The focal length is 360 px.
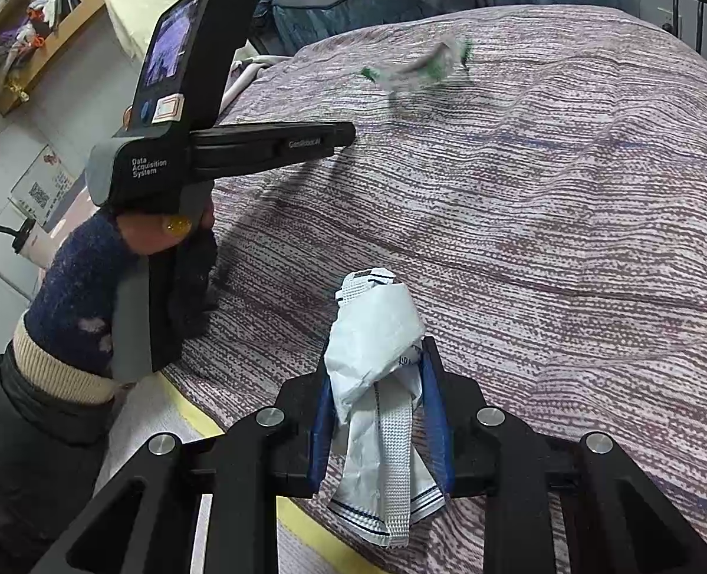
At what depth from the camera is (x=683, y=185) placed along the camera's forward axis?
112mm

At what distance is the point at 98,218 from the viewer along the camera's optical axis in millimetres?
125

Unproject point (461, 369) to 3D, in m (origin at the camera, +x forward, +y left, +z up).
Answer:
(0.174, -0.053, -0.042)

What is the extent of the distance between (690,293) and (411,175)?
0.590 feet

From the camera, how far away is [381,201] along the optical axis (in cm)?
23.5

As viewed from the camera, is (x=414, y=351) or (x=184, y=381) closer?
(x=414, y=351)

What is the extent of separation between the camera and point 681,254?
0.10 metres

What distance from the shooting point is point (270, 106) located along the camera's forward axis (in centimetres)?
41.0

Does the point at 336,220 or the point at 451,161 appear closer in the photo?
the point at 451,161

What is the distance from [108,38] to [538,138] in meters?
2.21

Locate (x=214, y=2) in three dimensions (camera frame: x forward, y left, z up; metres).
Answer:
(0.116, 0.066, 0.124)

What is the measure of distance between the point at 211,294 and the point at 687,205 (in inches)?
11.24

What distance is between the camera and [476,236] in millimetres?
200

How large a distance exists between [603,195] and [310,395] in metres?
0.16

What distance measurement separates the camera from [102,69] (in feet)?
4.53

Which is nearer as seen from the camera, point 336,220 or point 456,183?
point 456,183

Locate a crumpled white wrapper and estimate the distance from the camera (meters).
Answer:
[374, 350], 0.105 meters

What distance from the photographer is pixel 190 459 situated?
0.234 feet
